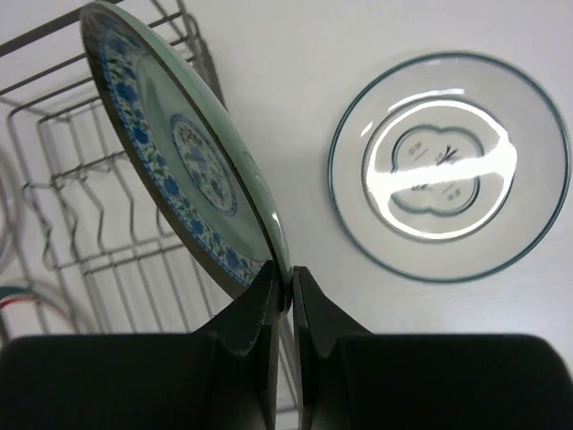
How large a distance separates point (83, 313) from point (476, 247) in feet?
1.432

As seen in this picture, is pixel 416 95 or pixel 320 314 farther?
pixel 416 95

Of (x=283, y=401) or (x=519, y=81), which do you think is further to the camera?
(x=283, y=401)

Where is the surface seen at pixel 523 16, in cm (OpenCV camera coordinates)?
(20.5, -17.2, 30.9)

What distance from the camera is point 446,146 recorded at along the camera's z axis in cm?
32.9

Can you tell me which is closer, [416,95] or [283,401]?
[416,95]

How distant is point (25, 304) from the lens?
44.2cm

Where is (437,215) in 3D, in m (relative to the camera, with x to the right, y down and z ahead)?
(0.141, 0.000, 0.335)

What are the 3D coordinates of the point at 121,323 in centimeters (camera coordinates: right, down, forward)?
(-19.1, 12.6, 41.5)

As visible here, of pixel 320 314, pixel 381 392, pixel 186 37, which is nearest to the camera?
pixel 381 392

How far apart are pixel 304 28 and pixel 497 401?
0.373 metres

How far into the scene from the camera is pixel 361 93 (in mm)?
338

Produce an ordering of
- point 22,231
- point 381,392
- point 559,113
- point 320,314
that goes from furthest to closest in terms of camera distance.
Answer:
1. point 22,231
2. point 559,113
3. point 320,314
4. point 381,392

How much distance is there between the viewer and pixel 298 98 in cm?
35.3

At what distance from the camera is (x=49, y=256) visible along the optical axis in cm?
42.9

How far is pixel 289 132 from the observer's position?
0.358 m

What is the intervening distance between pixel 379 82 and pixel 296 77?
80mm

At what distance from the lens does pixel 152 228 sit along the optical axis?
39.7cm

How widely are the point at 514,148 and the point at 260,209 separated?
0.973ft

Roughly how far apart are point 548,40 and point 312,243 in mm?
272

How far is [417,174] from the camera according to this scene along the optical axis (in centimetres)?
33.6

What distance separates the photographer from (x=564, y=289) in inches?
12.55

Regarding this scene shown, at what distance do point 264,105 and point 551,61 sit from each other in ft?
0.840
